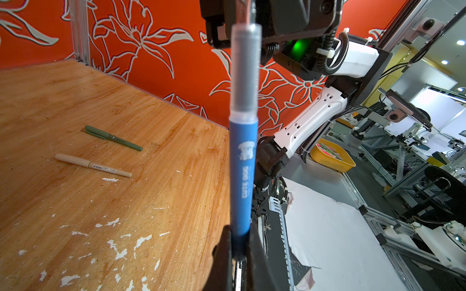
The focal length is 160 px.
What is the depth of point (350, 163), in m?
0.849
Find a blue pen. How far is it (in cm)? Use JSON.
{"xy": [246, 32], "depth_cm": 5.3}
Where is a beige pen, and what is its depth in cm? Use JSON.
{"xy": [73, 160], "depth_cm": 32.8}
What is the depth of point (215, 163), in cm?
50.4
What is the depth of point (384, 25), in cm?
54.5
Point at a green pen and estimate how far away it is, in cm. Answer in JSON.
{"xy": [89, 129], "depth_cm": 39.7}
